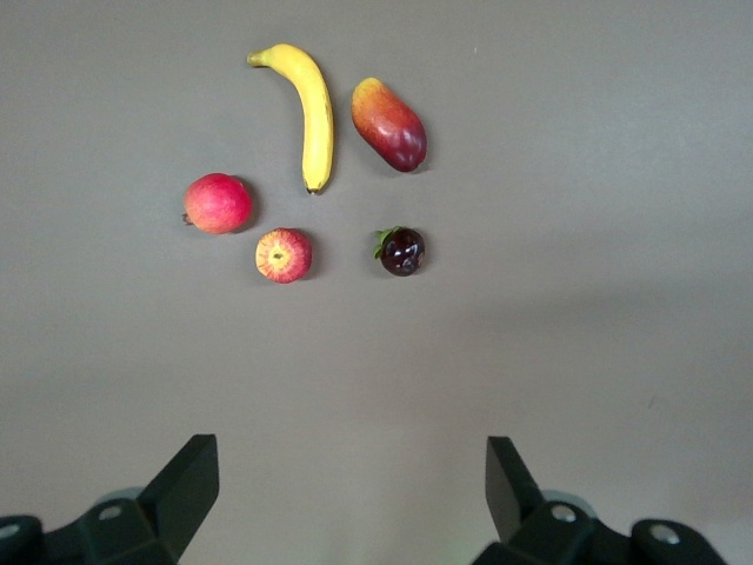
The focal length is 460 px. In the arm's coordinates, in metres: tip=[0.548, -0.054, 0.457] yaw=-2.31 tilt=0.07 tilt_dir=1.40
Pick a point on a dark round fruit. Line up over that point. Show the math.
Dark round fruit: pixel (401, 250)
Spot straight below the gripper: (392, 290)
Error right in the picture ≈ 0.014 m
Error up in the picture ≈ 0.057 m
Picture right, in the arm's axes = (cos(yaw), sin(yaw)) = (cos(-2.31), sin(-2.31)) = (-0.674, -0.739)
Picture up, in the arm's axes = (-sin(yaw), cos(yaw)) = (0.739, -0.674)
Move = error right * picture right + error up * picture up = 0.014 * (-0.674, -0.739) + 0.057 * (0.739, -0.674) = (0.033, -0.049) m
Goal = tip + move = (0.548, -0.054) + (0.033, -0.049) = (0.581, -0.103) m
Distance to move = sqrt(0.033^2 + (-0.049)^2) = 0.059 m
Lined up to begin with (within 0.02 m)? 0.059 >= 0.02, so no
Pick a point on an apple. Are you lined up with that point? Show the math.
Apple: pixel (284, 250)
Spot straight below the gripper: (392, 290)
Error right in the picture ≈ -0.130 m
Error up in the picture ≈ 0.060 m
Picture right, in the arm's axes = (cos(yaw), sin(yaw)) = (cos(-2.31), sin(-2.31)) = (-0.674, -0.739)
Picture up, in the arm's axes = (-sin(yaw), cos(yaw)) = (0.739, -0.674)
Move = error right * picture right + error up * picture up = -0.130 * (-0.674, -0.739) + 0.060 * (0.739, -0.674) = (0.132, 0.056) m
Goal = tip + move = (0.548, -0.054) + (0.132, 0.056) = (0.680, 0.002) m
Distance to move = sqrt(0.132^2 + 0.056^2) = 0.143 m
Lined up (within 0.02 m)? 0.143 >= 0.02, so no
